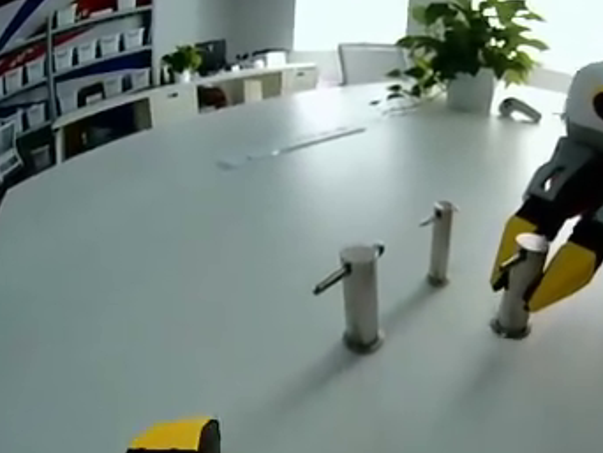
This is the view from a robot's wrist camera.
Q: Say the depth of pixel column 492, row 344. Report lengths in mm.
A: 203 mm
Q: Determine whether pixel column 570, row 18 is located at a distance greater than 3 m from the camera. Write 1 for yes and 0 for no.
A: 0
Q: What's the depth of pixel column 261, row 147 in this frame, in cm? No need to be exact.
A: 66 cm
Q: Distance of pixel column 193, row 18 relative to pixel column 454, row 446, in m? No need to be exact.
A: 5.63 m
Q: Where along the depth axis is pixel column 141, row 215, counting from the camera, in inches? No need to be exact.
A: 18 in
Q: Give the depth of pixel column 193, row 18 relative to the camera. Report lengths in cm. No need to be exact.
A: 458 cm
